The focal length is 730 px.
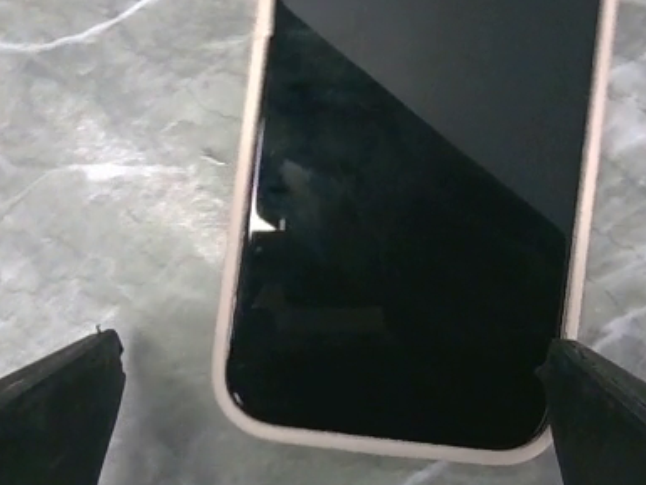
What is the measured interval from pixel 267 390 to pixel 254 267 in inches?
1.07

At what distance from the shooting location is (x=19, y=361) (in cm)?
16.3

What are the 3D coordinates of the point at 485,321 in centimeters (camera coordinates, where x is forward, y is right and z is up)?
(16.1, 3.7, -1.8)

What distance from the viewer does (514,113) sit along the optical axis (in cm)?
16.1

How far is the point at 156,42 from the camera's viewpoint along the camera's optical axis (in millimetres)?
165

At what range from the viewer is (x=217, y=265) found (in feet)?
0.537

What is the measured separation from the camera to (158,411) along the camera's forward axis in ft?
0.533

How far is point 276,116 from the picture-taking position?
0.163 m

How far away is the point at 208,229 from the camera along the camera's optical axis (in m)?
0.164

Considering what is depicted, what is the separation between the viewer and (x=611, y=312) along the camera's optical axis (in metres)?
0.164

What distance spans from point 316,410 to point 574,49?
100 mm

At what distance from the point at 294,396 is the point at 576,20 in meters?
0.106

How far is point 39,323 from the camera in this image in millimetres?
163

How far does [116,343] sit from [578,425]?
0.092 m

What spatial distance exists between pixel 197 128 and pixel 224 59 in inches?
0.65

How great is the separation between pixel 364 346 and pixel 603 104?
7.7cm

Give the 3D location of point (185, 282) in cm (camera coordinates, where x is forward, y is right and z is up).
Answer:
(16.4, -3.0, -0.9)

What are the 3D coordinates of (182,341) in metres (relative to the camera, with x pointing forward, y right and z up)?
(0.163, -0.031, -0.022)
